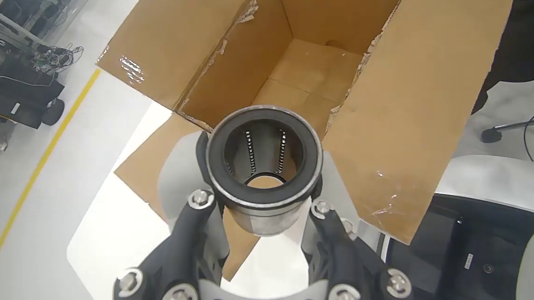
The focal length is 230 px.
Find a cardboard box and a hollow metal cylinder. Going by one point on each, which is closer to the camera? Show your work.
Cardboard box: pixel (384, 62), depth ≈ 24.6 cm
Hollow metal cylinder: pixel (262, 140), depth ≈ 12.4 cm
Depths: 12.4 < 24.6
Answer: hollow metal cylinder
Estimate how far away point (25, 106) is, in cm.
181.1
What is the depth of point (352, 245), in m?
0.079
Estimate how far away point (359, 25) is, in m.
0.379
